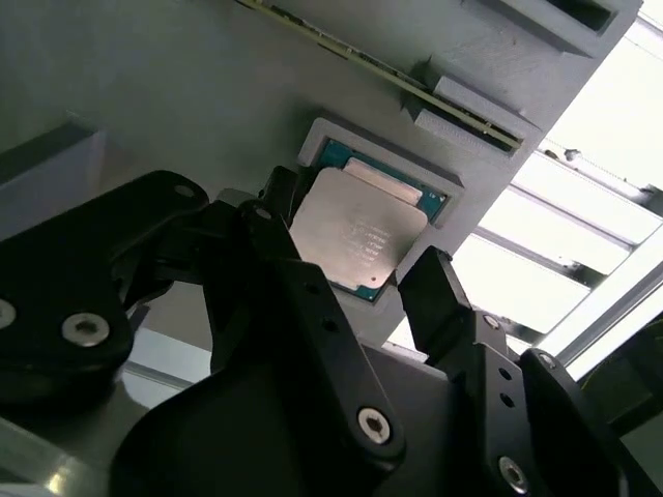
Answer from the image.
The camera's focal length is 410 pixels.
Prompt: Need depth of the surface at [178, 262] from the camera. (Unit: inches) Leave out the unit.
Response: 4.1

Prompt: From the camera, how far is the surface at [563, 376]? (Unit: inches) Leave out the unit.
Response: 4.1

Prompt: How far away does the surface at [178, 162] sit from the point where this was shot? (Unit: inches) Leave out the unit.
Response: 6.1

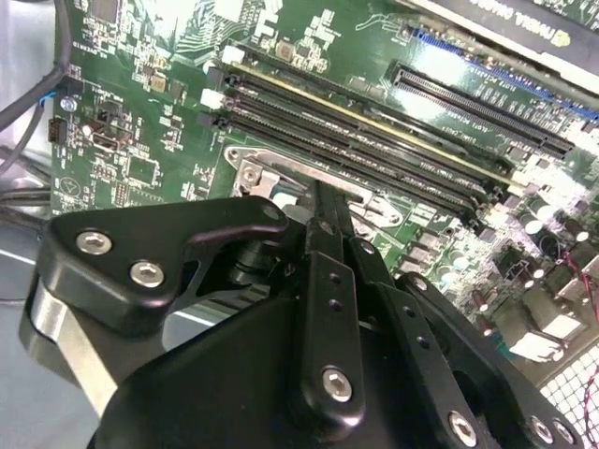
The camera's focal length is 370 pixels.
Prompt: Need depth of the surface at [350, 271] from the camera. (Unit: inches) Leave out the unit.
Response: 3.9

Prompt: From the camera, how far is the surface at [26, 282]? (Unit: inches) Leave out the unit.
Response: 9.0

Prompt: How far away does the surface at [166, 216] sit from the point where this was shot? (Unit: inches) Leave out the unit.
Response: 3.4

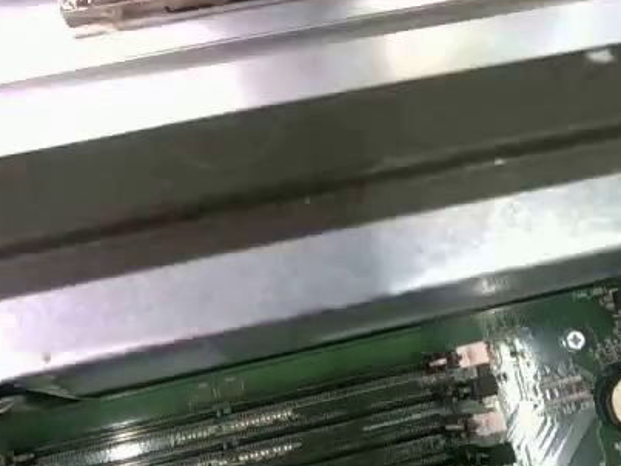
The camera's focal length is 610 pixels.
Prompt: Need depth of the surface at [25, 445] from the camera. (Unit: inches) Leave out the unit.
Response: 6.6

Prompt: From the camera, how far is the surface at [342, 391]? (Unit: inches) Leave out the unit.
Response: 6.9

Prompt: How far away does the surface at [620, 403] sit from the point where this was shot? (Unit: inches) Leave out the unit.
Response: 7.3

